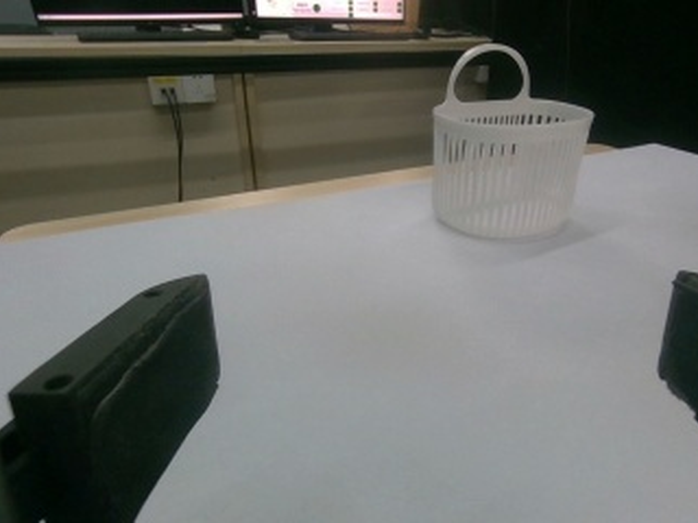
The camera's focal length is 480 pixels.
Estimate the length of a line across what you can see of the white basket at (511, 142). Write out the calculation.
Actual size: about 11.8 cm
Edges: (434, 127), (578, 163)
Size in pixels = sqrt((578 - 434)^2 + (163 - 127)^2) = 148 px
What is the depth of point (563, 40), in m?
1.40
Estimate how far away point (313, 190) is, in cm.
53.9
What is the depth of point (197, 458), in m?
0.20
